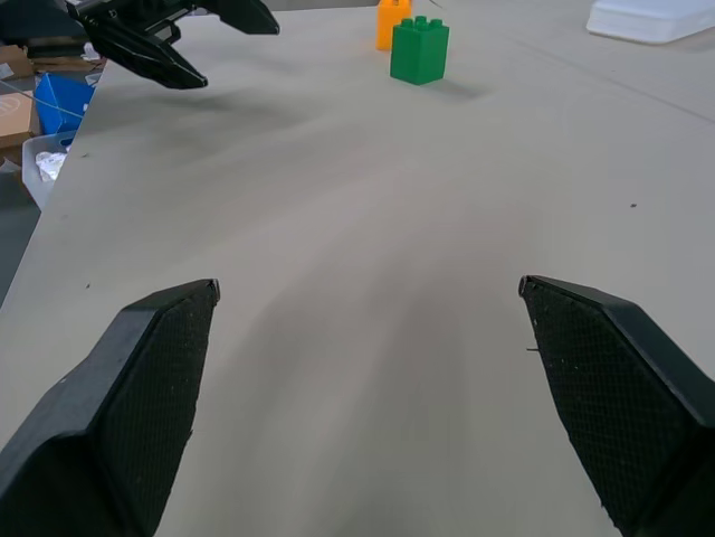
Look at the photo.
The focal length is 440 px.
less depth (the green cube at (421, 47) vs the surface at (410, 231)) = surface at (410, 231)
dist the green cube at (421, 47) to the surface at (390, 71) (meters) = 0.036
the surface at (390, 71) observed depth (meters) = 0.349
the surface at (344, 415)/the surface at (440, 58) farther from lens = surface at (440, 58)
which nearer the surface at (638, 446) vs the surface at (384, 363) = surface at (638, 446)
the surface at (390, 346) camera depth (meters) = 0.142
